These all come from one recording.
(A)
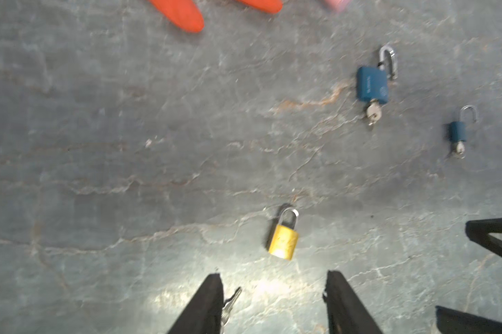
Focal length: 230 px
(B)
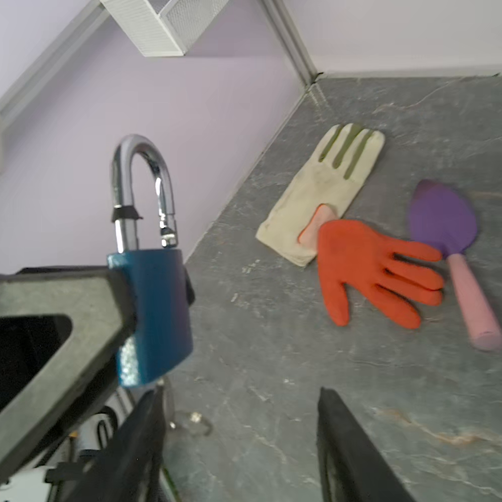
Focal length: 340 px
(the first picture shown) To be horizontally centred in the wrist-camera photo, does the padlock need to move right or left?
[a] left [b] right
a

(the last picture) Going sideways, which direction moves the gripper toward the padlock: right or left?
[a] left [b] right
a

